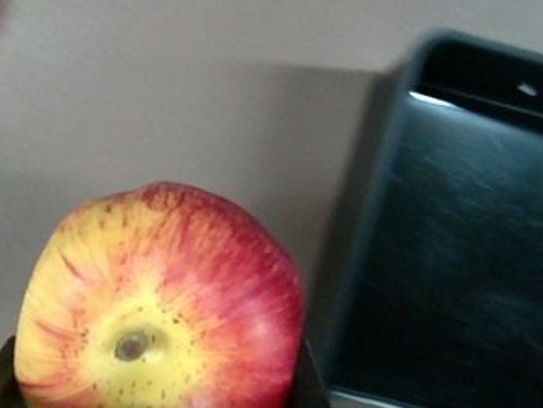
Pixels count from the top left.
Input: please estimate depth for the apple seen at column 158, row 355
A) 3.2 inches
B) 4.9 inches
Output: B
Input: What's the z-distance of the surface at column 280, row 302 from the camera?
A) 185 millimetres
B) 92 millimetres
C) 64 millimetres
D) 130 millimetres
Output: D
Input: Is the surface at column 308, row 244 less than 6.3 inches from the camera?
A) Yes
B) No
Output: B
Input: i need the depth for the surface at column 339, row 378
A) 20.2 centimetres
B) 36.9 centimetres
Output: B
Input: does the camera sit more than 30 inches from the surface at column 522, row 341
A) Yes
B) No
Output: B
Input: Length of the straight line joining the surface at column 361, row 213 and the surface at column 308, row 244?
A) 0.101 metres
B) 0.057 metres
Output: A
